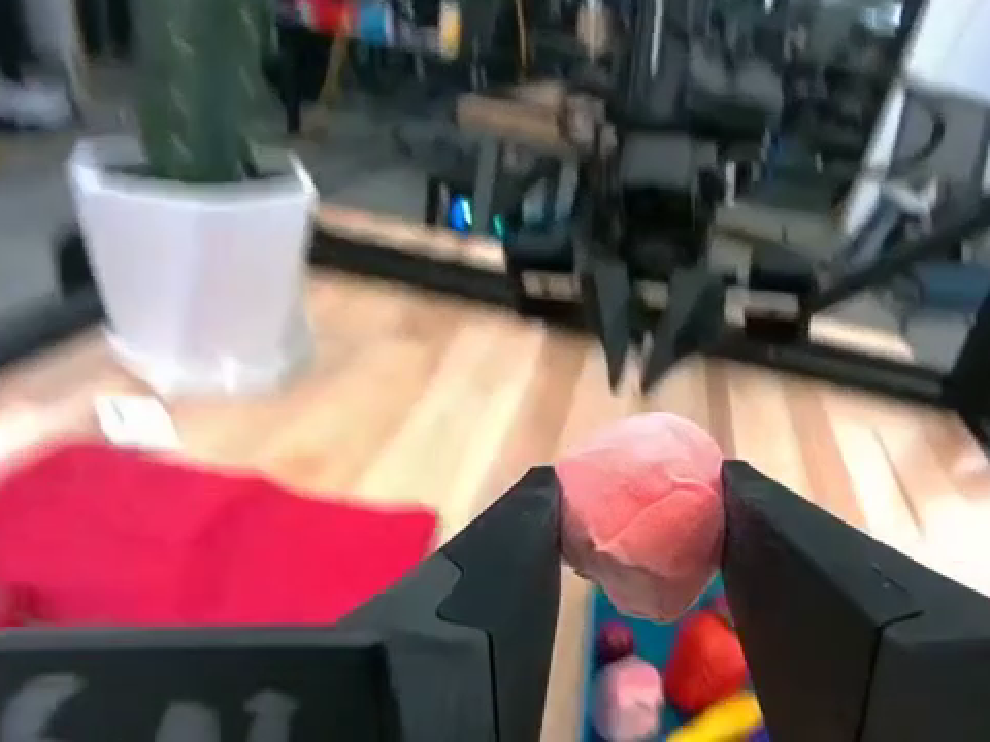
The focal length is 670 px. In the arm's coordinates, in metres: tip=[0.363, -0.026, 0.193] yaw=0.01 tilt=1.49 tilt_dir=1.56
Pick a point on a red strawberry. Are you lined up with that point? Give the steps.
Red strawberry: at (706, 672)
Where the gripper would land, going straight down: (635, 493)
Gap right in the picture ≈ 0.088 m
Gap up in the picture ≈ 0.127 m (as if seen from straight overhead; perspective puts the point's pixel below the landing spot)
Picture right, in the arm's axes = (cos(yaw), sin(yaw)) = (cos(0.01), sin(0.01)) = (1.000, 0.010)
Picture up, in the arm's axes = (-sin(yaw), cos(yaw)) = (-0.010, 1.000)
Move = gap right × picture right + gap up × picture up = 0.088 × (1.000, 0.010) + 0.127 × (-0.010, 1.000) = (0.087, 0.128) m
New position = tip + move = (0.363, -0.026) + (0.087, 0.128) = (0.450, 0.102) m
Length of the move = √(0.087² + 0.128²) = 0.155 m
Lined up (within 0.02 m)? 0.155 ≥ 0.02, so no
